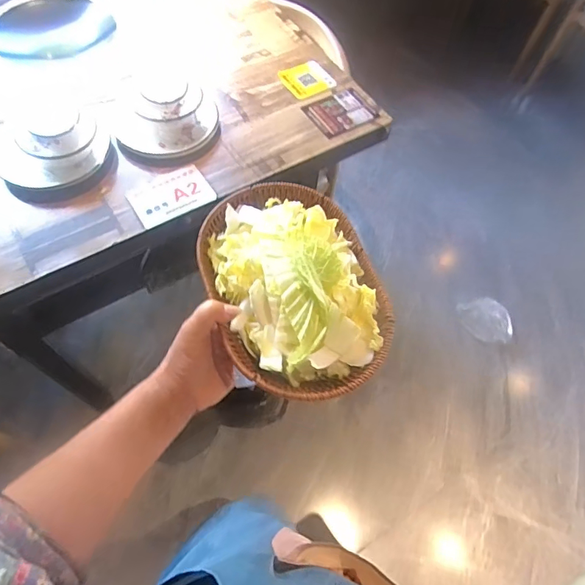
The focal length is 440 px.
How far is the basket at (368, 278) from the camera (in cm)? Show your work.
Endpoints: (241, 190), (343, 394)
Actual size ≈ 22.7 cm
Size in the image = sqrt((343 - 241)^2 + (394 - 190)^2) = 228 px
Depth = focal length * actual size / size in the image = 440 * 22.7 / 228 = 43.8 cm
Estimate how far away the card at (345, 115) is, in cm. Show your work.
Endpoints: (313, 123), (371, 99)
Actual size ≈ 11.3 cm
Size in the image = sqrt((371 - 313)^2 + (123 - 99)^2) = 63 px
Depth = focal length * actual size / size in the image = 440 * 11.3 / 63 = 78.9 cm
